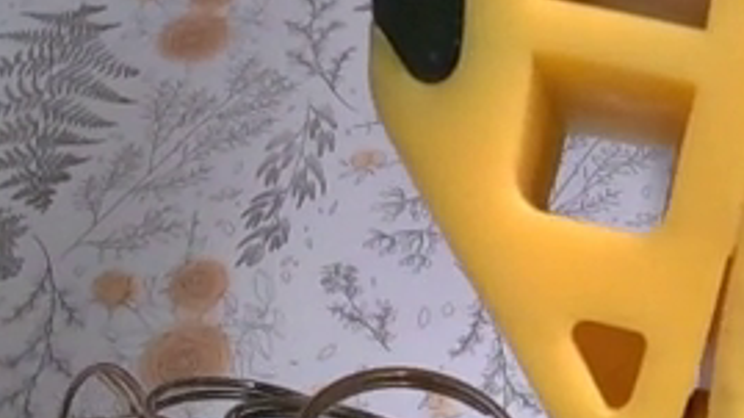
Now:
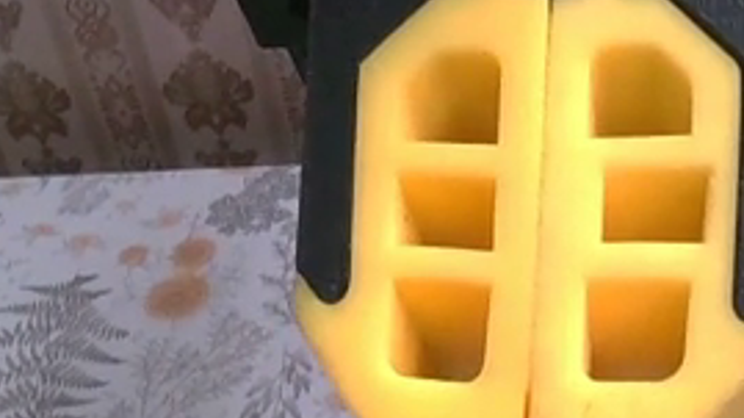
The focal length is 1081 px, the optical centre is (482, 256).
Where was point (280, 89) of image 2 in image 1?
out of view
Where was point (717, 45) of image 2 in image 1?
moved
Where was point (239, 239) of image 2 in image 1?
out of view
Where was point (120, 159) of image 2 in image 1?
out of view
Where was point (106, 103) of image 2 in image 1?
out of view
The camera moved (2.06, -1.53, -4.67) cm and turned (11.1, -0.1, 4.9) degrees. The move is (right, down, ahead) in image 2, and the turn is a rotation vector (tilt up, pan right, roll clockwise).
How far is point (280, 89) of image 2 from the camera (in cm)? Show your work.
Match in image 1: out of view, so can't triangulate
Depth by eye ~ 79.7 cm
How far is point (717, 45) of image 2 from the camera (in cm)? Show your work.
Match in image 1: it moved, so can't triangulate
Depth by eye ~ 10.9 cm
